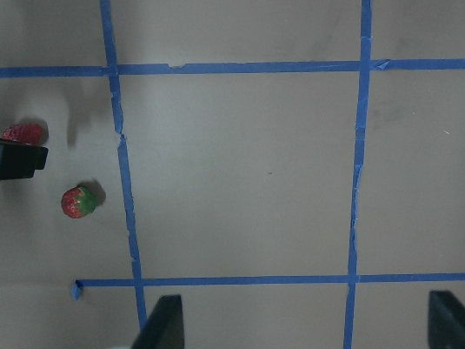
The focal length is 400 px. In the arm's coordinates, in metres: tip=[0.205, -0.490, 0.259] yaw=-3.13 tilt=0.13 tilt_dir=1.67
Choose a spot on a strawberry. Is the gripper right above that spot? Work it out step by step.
Strawberry: at (78, 203)
Where the gripper would land: (283, 155)
Offset right in the picture ≈ -0.204 m
Offset up in the picture ≈ -0.038 m
Picture right, in the arm's axes = (cos(yaw), sin(yaw)) = (cos(-3.13), sin(-3.13)) = (-1.000, -0.012)
Picture up, in the arm's axes = (-sin(yaw), cos(yaw)) = (0.012, -1.000)
Move = offset right · picture right + offset up · picture up = -0.204 · (-1.000, -0.012) + (-0.038) · (0.012, -1.000) = (0.204, 0.040) m
Target = tip + move = (0.205, -0.490) + (0.204, 0.040) = (0.409, -0.450) m
Length of the move = √(0.204² + 0.040²) = 0.208 m
Lined up (within 0.02 m)? 0.208 ≥ 0.02, so no
